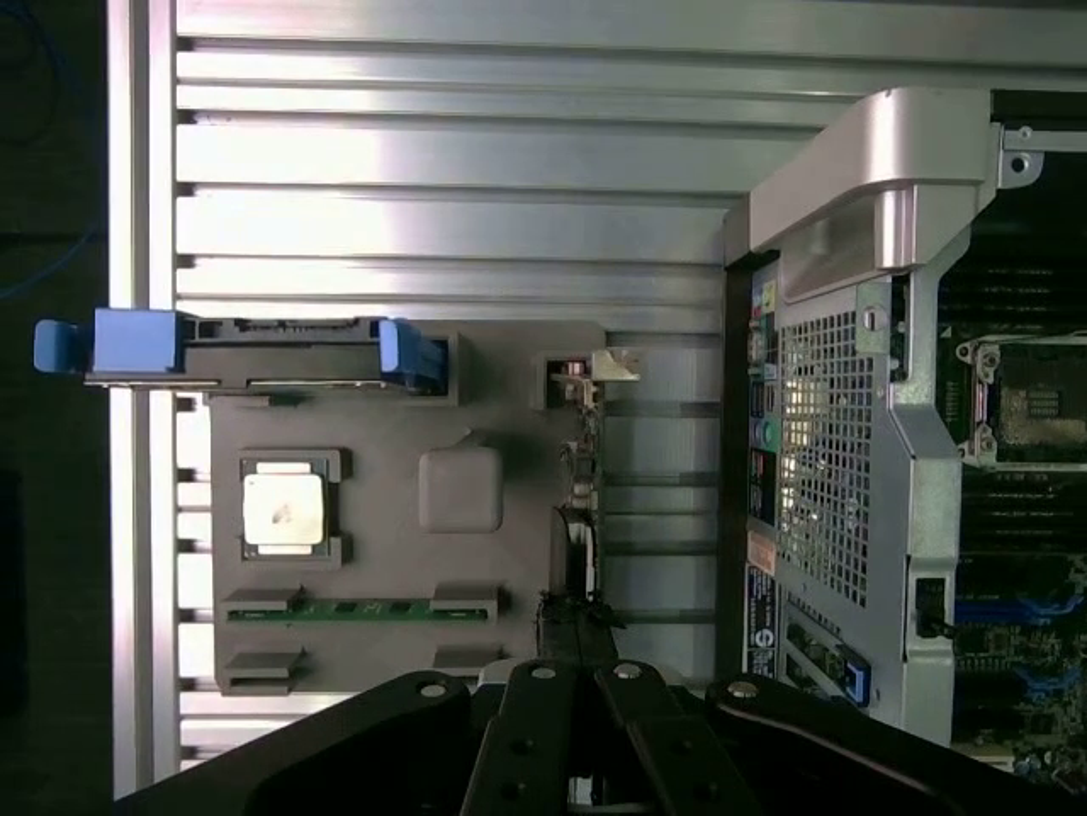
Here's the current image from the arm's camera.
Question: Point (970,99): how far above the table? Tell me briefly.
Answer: It's 170 millimeters up.

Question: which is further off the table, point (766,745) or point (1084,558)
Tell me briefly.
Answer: It's point (766,745).

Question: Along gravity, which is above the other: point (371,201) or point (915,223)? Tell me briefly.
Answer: It's point (915,223).

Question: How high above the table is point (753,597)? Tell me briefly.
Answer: Its height is 16 millimeters.

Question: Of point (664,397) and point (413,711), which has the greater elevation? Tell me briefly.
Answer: It's point (413,711).

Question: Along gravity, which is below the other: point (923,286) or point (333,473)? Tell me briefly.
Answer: It's point (333,473).

